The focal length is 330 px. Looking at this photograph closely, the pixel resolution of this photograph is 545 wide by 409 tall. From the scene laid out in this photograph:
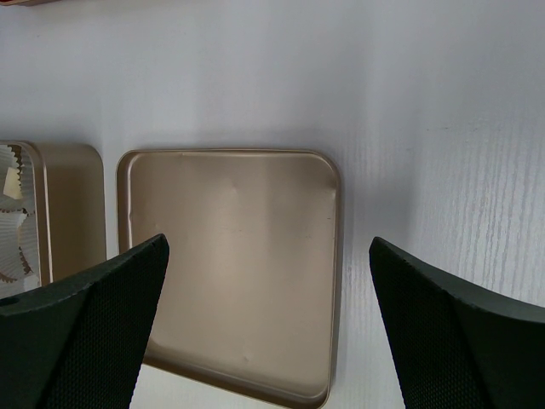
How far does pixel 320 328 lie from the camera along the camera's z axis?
238 millimetres

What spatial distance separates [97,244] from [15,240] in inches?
4.63

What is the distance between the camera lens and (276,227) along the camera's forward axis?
0.241m

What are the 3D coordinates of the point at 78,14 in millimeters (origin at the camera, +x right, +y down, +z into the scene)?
(-170, -165, 287)

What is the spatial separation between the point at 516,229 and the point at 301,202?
0.418ft

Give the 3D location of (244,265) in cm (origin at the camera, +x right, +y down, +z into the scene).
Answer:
(-2.2, 4.7, 25.5)

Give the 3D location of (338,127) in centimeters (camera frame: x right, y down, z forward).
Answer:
(4.2, -5.0, 21.8)

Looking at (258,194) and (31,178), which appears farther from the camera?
(31,178)

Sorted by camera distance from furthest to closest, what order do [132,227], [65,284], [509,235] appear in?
[132,227]
[509,235]
[65,284]

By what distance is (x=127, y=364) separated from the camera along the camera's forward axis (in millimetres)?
109

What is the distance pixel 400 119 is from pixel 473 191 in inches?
2.36

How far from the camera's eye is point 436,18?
0.190 meters

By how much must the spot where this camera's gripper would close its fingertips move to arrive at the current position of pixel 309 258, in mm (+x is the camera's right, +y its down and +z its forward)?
(28, 20, 85)

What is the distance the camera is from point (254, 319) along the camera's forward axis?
0.843 ft

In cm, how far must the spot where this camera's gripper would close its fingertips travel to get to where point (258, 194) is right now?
9.8

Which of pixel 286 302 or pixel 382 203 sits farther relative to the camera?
pixel 286 302

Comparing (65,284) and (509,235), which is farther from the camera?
(509,235)

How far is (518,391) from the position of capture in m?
0.063

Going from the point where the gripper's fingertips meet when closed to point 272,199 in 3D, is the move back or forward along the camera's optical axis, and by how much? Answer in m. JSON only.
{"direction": "forward", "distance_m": 0.090}

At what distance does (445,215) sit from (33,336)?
8.00 inches

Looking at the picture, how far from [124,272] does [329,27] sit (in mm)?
191

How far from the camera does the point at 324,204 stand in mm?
227

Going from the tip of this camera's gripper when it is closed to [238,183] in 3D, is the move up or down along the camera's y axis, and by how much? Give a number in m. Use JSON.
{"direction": "up", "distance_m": 0.033}

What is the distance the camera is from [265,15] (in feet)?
0.746

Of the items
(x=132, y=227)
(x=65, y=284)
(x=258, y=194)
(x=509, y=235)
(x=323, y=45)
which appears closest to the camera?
(x=65, y=284)

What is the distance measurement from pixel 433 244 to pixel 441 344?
0.425 ft

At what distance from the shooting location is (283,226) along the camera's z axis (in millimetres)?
239
